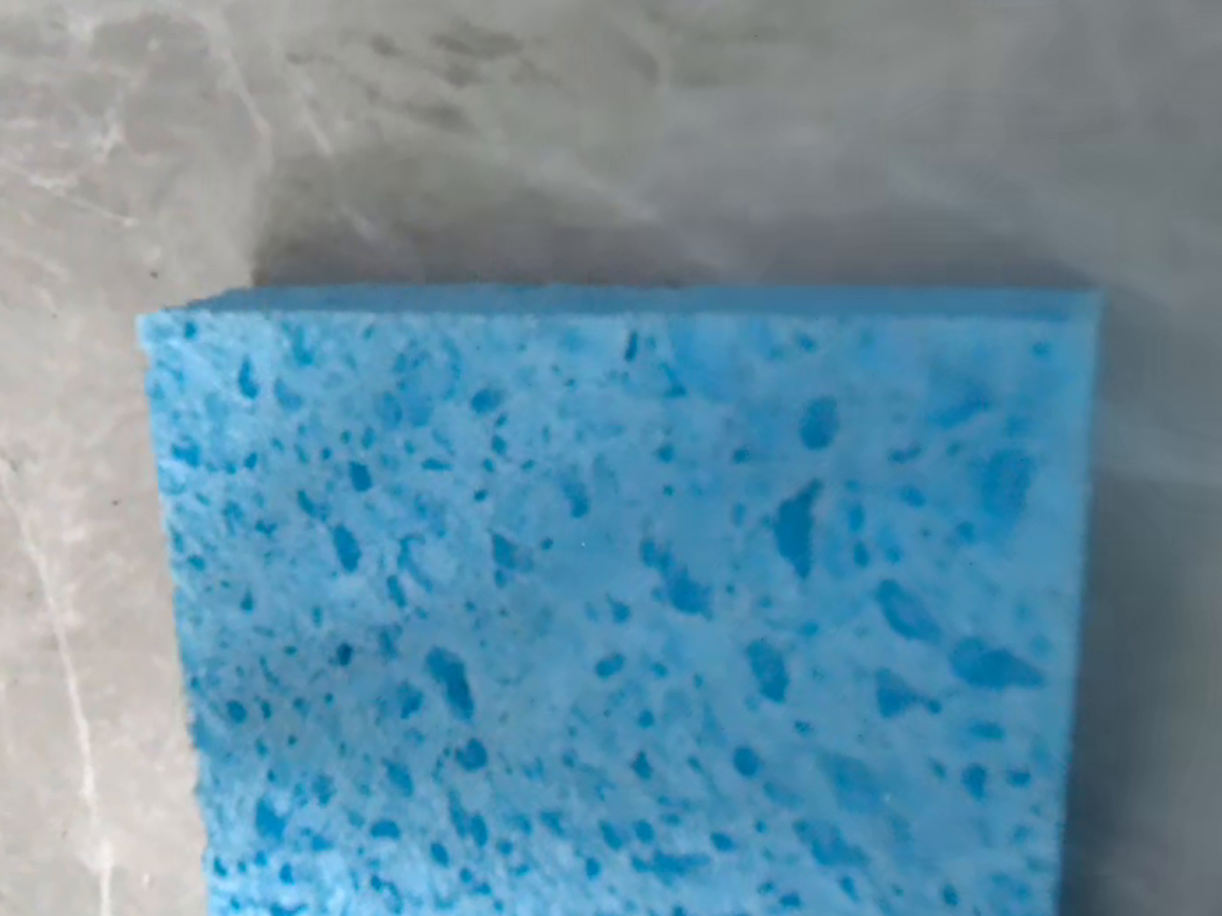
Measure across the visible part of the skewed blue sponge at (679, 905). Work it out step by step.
True size ≈ 7.6 cm
Opposite edges: (211, 905), (1054, 905)
Size in the image = 1054 - 211 = 843 px
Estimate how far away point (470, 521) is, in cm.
9.7
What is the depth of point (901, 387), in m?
0.080
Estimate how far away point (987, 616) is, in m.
0.081
